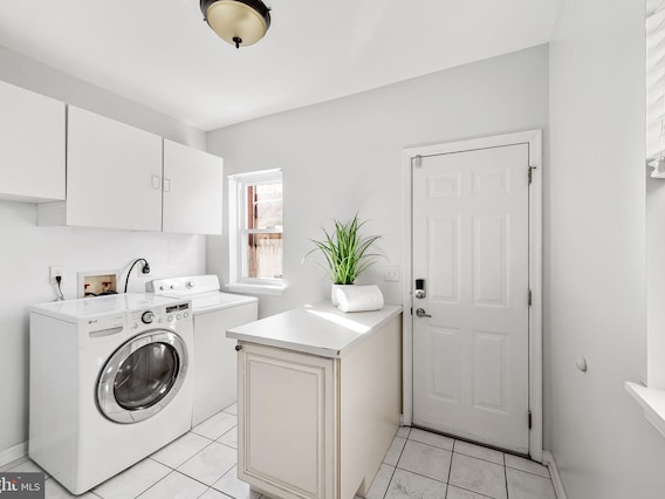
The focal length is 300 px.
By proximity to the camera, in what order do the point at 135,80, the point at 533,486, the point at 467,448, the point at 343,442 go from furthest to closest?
the point at 135,80, the point at 467,448, the point at 533,486, the point at 343,442

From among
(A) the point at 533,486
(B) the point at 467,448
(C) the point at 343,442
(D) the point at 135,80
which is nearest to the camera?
(C) the point at 343,442

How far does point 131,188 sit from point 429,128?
7.45 ft

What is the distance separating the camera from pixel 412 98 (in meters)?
2.28

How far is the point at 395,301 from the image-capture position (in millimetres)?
2316

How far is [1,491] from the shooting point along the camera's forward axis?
5.30 ft

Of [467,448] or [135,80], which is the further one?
[135,80]

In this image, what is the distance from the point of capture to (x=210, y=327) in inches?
95.3

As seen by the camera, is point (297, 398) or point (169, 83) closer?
point (297, 398)

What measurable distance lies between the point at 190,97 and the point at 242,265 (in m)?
1.65

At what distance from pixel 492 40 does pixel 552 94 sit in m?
0.49

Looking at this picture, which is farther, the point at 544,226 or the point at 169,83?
the point at 169,83

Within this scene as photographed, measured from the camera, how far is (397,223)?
7.57ft

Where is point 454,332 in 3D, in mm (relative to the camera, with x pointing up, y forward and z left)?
(-583, 2107, -866)

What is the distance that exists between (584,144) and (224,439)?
2.71 m

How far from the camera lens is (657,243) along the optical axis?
0.73 metres

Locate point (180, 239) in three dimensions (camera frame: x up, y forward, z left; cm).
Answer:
(10, 308, 153)

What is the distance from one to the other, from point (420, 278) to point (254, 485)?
1.60 metres

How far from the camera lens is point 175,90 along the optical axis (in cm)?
252

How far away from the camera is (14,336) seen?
1.98 meters

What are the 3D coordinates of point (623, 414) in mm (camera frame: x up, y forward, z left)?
(-491, 882, -870)

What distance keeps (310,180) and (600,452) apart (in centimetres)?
242

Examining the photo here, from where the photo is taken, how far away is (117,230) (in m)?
2.54
